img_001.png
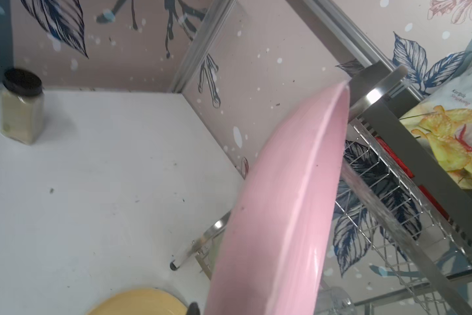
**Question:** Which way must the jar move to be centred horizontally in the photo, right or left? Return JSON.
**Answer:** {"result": "right"}

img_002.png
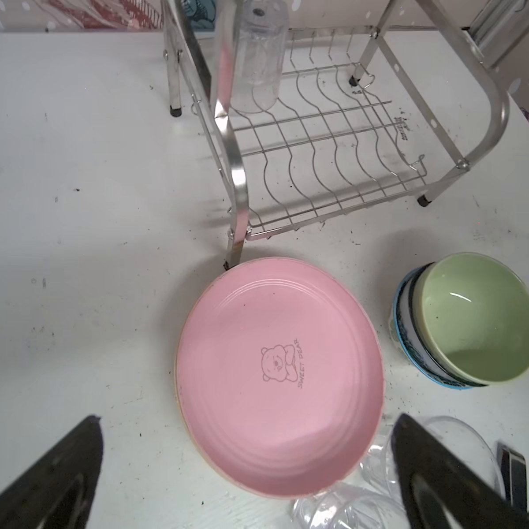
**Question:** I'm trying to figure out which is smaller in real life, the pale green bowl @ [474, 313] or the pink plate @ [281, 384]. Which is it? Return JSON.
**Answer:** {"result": "pale green bowl"}

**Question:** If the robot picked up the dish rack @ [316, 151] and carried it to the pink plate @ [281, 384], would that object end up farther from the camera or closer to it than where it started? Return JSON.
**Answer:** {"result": "closer"}

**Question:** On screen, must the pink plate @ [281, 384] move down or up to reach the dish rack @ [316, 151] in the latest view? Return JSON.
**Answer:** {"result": "up"}

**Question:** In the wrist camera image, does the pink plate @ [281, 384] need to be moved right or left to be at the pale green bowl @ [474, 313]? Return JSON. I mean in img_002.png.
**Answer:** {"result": "right"}

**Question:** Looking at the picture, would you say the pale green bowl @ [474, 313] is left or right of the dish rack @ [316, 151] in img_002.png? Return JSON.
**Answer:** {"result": "right"}

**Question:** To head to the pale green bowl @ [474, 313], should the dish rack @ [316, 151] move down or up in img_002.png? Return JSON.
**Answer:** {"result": "down"}

